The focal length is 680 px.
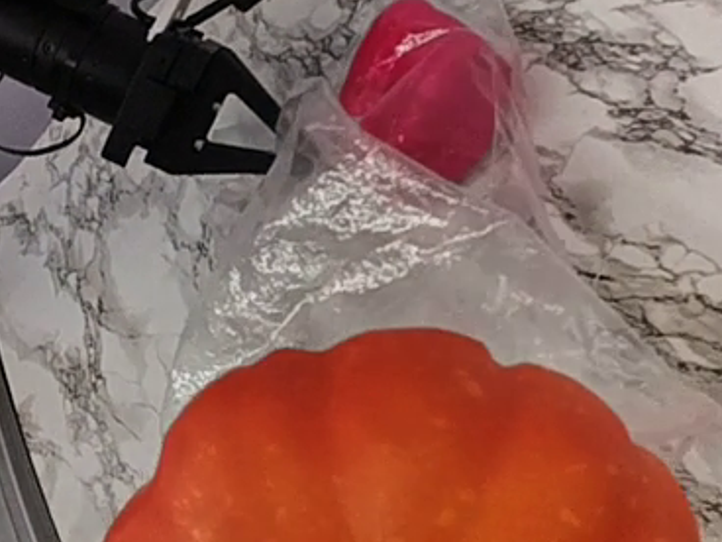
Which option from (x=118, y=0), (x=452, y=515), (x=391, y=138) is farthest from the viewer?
(x=118, y=0)

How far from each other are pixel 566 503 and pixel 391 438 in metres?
0.02

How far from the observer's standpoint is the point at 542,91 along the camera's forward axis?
324mm

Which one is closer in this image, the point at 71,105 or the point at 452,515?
the point at 452,515

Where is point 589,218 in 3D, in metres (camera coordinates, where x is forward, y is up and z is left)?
(0.281, 0.022, -0.099)

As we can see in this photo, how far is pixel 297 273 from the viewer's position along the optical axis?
0.23 m

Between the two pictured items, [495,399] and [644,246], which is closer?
[495,399]

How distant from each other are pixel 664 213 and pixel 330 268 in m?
0.14

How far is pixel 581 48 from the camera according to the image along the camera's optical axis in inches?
12.72

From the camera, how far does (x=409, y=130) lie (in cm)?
28.1

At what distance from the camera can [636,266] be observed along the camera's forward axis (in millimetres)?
261

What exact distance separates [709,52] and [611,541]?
0.29 metres

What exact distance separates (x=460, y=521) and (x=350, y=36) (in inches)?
15.63

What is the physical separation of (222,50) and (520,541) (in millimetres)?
304

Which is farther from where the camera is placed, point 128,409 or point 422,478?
point 128,409

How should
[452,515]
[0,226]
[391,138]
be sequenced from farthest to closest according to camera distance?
[0,226] > [391,138] > [452,515]

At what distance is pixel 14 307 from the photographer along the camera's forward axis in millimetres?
499

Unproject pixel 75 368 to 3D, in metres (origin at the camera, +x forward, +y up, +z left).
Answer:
(0.418, -0.065, 0.189)

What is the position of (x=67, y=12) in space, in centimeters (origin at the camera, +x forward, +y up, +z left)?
(29.8, 12.7, 14.7)

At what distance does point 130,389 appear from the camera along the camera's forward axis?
382mm

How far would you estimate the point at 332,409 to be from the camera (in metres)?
0.08

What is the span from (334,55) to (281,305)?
0.24 m

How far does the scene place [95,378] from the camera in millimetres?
404
